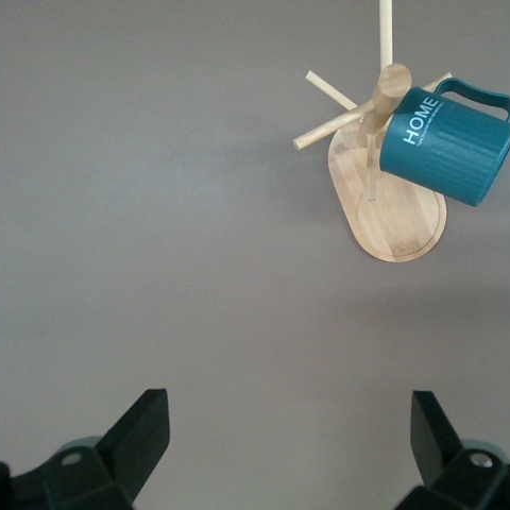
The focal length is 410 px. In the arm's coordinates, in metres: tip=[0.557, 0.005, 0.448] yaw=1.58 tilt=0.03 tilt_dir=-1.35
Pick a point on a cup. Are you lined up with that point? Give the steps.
Cup: pixel (446, 146)
Where the gripper would land: (319, 272)
Error right in the picture ≈ 0.115 m
Error up in the picture ≈ 0.137 m
Picture right, in the arm's axes = (cos(yaw), sin(yaw)) = (cos(1.58), sin(1.58)) = (-0.009, 1.000)
Picture up, in the arm's axes = (-sin(yaw), cos(yaw)) = (-1.000, -0.009)
Move = error right * picture right + error up * picture up = 0.115 * (-0.009, 1.000) + 0.137 * (-1.000, -0.009) = (-0.138, 0.114) m
Goal = tip + move = (0.557, 0.005) + (-0.138, 0.114) = (0.419, 0.119) m
Length of the move = sqrt((-0.138)^2 + 0.114^2) = 0.179 m
Lined up (within 0.02 m)? 0.179 >= 0.02, so no
